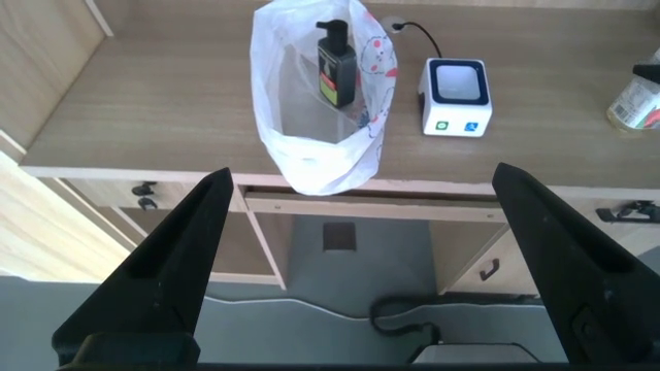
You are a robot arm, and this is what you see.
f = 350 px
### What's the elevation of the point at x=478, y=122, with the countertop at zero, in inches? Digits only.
1.3

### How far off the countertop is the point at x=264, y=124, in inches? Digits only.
4.0

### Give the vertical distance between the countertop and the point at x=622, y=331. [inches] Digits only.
13.4

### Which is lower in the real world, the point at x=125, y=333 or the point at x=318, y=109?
point at x=318, y=109

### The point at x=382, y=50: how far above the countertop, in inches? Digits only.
2.5

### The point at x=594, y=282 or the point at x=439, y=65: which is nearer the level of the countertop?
point at x=439, y=65

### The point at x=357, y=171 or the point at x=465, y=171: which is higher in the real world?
point at x=357, y=171

